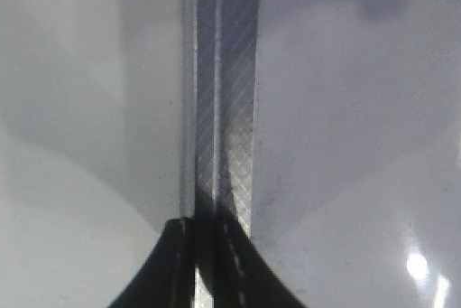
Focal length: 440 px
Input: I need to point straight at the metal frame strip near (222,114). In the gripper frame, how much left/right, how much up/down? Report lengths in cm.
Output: right 0.5, up 3.9
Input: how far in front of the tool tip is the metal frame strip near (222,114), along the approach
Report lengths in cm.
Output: 1.4
